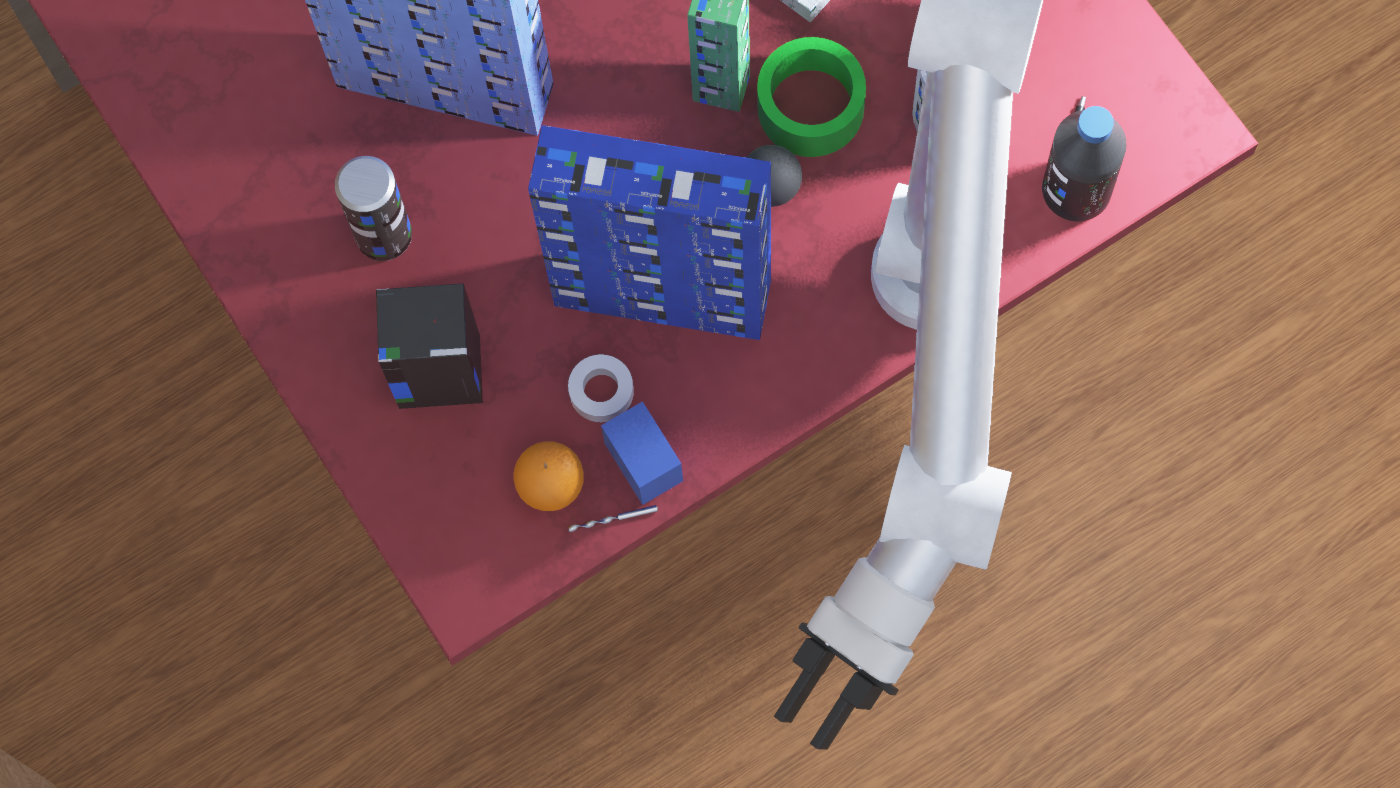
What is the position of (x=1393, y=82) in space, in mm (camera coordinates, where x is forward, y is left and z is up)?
(3587, -904, 406)

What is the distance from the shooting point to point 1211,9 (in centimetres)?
362.4

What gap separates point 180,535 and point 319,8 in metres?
1.184

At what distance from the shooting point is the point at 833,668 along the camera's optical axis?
3.373 metres

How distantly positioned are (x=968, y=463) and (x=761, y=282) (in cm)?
30.6

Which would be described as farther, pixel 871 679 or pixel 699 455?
pixel 699 455

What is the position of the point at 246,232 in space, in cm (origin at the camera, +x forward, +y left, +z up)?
(255.5, 42.1, 15.0)

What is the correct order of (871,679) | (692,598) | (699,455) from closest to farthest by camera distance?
(871,679) < (699,455) < (692,598)

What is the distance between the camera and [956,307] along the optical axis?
7.043ft

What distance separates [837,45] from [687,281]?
30.4 cm

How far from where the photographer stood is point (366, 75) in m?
2.547

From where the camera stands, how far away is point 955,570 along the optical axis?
11.175 feet

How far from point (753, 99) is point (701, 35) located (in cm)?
15.9

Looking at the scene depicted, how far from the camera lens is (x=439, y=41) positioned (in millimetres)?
2423

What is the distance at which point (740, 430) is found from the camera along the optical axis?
2.487 m

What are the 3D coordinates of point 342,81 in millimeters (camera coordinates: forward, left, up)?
(2578, 335, 293)

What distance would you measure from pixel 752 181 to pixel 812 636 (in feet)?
1.226

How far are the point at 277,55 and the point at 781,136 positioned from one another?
0.488 metres

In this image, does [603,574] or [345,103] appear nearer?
[345,103]

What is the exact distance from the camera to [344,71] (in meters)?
2.553

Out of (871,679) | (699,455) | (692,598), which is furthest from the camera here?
(692,598)

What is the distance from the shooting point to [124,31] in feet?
8.595
